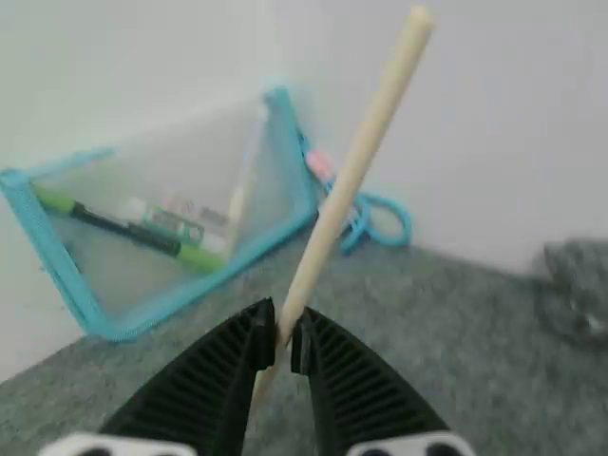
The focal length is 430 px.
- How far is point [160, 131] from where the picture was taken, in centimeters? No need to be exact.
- About 29 centimeters
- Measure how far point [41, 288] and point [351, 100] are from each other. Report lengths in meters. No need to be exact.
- About 0.25 meters
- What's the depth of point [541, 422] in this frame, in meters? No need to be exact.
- About 0.17 meters
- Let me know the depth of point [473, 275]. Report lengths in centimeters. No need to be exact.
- About 26 centimeters
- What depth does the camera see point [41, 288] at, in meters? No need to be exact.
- About 0.28 meters
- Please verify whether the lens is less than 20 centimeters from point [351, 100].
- No
